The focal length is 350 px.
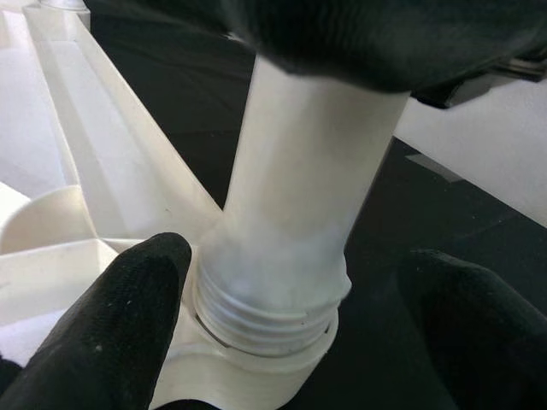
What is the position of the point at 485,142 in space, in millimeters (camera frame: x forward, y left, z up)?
(424, -257, 77)

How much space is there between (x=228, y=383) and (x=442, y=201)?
0.326 meters

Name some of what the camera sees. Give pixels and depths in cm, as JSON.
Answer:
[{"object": "corner socket", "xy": [248, 381], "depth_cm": 11.9}]

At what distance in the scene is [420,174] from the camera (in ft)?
1.359

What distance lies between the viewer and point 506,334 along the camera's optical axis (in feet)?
0.212

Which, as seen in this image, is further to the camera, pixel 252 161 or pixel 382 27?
pixel 252 161

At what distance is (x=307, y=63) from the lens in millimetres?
74

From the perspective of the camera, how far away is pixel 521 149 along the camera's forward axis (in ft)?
1.294

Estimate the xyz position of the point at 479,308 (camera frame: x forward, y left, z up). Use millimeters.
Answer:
(70, -42, -21)

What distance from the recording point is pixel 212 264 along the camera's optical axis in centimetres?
10.8

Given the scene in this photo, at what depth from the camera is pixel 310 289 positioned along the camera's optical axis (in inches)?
4.22

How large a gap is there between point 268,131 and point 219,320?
6.1cm

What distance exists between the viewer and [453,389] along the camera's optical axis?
0.073m

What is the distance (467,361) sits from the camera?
0.234 feet

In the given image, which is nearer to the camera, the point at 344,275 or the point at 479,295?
the point at 479,295

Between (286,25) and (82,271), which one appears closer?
(286,25)

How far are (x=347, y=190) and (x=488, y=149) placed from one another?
0.414m
